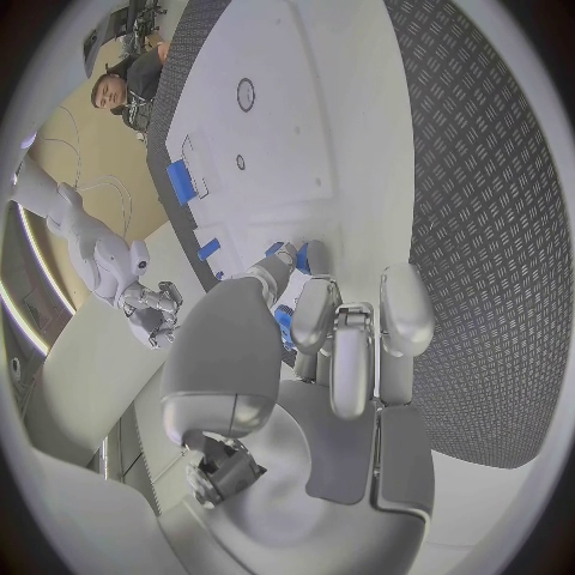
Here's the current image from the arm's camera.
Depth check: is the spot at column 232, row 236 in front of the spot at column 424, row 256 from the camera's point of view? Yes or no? No
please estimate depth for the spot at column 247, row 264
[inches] 8.8
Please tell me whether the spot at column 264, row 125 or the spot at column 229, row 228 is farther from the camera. spot at column 229, row 228
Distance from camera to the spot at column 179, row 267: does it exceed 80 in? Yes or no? No
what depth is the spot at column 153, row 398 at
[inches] 39.5
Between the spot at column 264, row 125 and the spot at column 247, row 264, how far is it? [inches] 5.9
